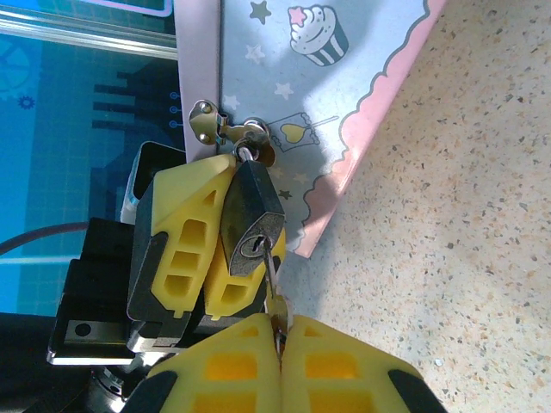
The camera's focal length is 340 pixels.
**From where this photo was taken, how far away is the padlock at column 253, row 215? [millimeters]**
The depth is 107 millimetres.

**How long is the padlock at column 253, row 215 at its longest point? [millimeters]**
It measures roughly 41 millimetres.

